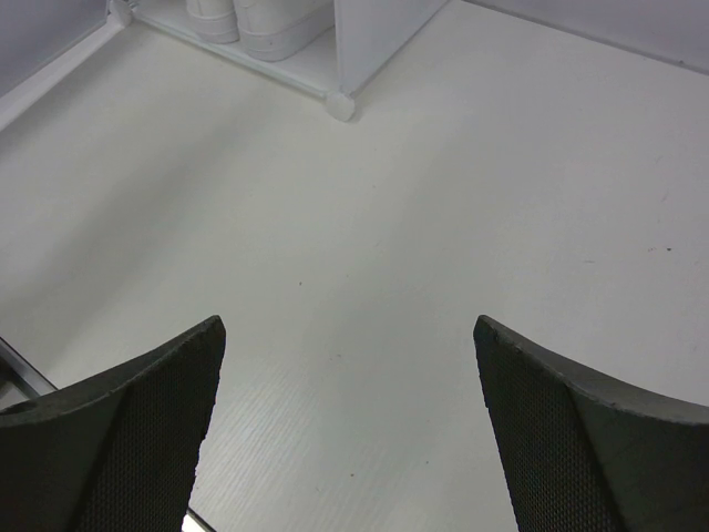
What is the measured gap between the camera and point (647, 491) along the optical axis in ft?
0.20

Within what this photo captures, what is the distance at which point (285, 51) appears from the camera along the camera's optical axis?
56.2cm

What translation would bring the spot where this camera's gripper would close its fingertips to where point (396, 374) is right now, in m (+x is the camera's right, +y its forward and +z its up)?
(0.040, 0.227, -0.072)

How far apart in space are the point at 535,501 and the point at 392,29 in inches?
21.39

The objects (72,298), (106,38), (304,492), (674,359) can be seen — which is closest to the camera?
(304,492)

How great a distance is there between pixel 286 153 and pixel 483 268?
260mm

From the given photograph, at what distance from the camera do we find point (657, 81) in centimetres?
52.3

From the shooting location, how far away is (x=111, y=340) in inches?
16.09

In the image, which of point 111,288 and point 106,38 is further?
point 106,38

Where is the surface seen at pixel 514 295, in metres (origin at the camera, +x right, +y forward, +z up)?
(0.152, 0.403, -0.026)

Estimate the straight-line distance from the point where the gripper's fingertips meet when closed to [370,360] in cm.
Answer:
24.3

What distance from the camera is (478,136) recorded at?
1.636 feet

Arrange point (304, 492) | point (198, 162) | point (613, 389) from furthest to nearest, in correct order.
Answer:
point (198, 162) > point (304, 492) > point (613, 389)

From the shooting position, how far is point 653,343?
37.4cm

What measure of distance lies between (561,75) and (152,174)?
0.52m

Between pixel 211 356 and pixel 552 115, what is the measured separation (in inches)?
20.09

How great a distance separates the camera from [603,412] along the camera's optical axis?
71 mm

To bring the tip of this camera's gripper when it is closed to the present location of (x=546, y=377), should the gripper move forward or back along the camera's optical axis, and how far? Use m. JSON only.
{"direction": "back", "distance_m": 0.057}

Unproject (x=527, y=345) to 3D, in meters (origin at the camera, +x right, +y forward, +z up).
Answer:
(0.046, 0.112, -0.020)

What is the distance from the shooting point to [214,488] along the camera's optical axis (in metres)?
0.34

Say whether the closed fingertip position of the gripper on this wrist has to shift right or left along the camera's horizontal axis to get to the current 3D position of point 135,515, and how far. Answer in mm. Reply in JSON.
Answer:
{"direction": "left", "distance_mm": 43}

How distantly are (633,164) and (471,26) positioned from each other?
294mm

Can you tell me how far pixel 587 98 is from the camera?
0.52 m

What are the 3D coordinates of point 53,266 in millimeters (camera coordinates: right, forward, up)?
(-316, 453, 1)

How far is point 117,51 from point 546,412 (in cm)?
73.8

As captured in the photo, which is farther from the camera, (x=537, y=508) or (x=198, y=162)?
(x=198, y=162)

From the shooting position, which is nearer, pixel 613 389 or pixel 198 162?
pixel 613 389
